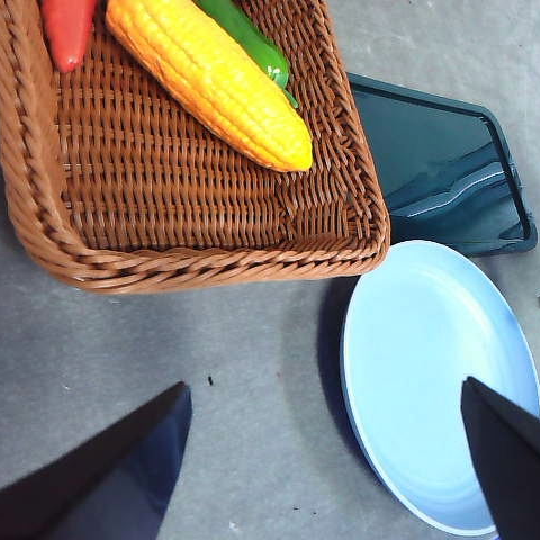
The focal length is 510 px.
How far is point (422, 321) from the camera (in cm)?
39.1
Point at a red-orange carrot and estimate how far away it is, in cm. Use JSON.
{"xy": [69, 27], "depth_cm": 25.9}
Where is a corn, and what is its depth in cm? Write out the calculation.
Location: (208, 75)
Opposite edges: (184, 108), (244, 48)
Size in the image = sqrt((244 - 184)**2 + (108 - 48)**2) = 85 px
Real size ~ 5.0 cm
Depth = focal length * real size / size in the image = 510 * 5.0 / 85 = 30.0 cm
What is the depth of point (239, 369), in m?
0.289
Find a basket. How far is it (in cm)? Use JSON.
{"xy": [185, 257], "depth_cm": 22.0}
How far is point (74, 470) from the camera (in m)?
0.082
